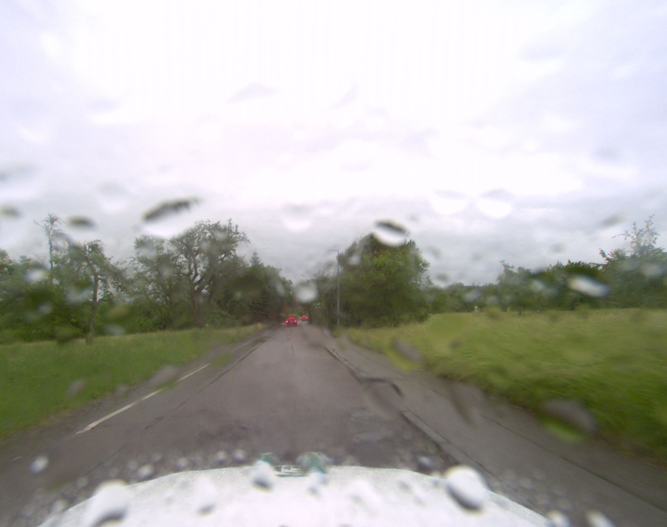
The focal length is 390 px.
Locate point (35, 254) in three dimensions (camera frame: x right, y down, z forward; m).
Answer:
(-16.56, -0.57, 20.04)

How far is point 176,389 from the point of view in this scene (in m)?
8.43

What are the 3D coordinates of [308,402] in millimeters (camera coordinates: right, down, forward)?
(-466, 2533, 6920)

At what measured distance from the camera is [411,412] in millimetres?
5822

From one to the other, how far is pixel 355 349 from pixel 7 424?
522 inches

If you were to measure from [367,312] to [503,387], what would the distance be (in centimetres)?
2262

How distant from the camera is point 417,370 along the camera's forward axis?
10.0 m

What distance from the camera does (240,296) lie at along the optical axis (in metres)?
47.3

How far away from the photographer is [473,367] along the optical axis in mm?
7113

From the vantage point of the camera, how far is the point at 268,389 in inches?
325

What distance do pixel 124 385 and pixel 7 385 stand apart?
8.15 feet

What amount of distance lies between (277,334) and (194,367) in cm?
2523

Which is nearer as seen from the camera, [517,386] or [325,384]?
[517,386]

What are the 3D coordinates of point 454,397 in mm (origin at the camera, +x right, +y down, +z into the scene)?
(2034, 2281, 6717)

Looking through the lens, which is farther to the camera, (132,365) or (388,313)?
(388,313)

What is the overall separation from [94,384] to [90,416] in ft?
6.87

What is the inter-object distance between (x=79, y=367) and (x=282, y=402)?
232 inches

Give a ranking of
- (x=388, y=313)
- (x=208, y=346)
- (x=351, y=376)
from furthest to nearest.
(x=388, y=313)
(x=208, y=346)
(x=351, y=376)

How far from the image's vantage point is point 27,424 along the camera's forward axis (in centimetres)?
514

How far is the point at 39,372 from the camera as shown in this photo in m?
7.62

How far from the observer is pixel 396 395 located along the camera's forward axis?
7086 millimetres

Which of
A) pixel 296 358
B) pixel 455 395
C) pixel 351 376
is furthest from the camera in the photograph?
pixel 296 358

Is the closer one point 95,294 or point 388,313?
point 95,294
